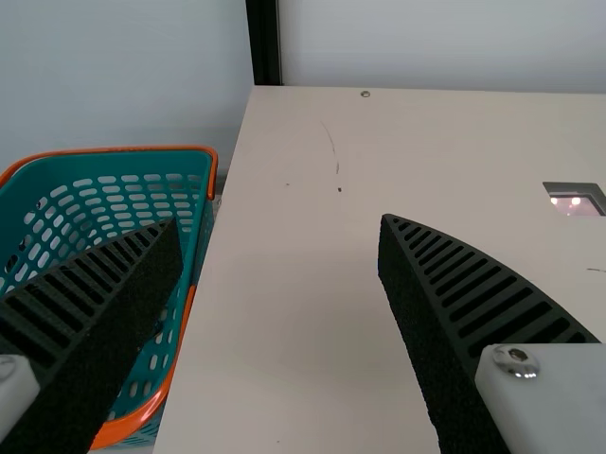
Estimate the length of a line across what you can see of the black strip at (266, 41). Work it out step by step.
True size ≈ 4.0 cm
Opposite edges: (250, 43), (278, 41)
Size in pixels = √((278 - 250)² + (43 - 41)²) = 28 px
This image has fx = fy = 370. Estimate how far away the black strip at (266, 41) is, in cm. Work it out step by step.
Distance = focal length × true size / size in pixels = 370 × 4.0 / 28 = 52.9 cm
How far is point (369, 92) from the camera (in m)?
0.55
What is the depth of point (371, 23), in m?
0.53
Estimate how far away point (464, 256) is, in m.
0.10
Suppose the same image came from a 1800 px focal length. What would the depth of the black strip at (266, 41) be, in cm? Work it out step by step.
Distance = focal length × true size / size in pixels = 1800 × 4.0 / 28 = 257.1 cm
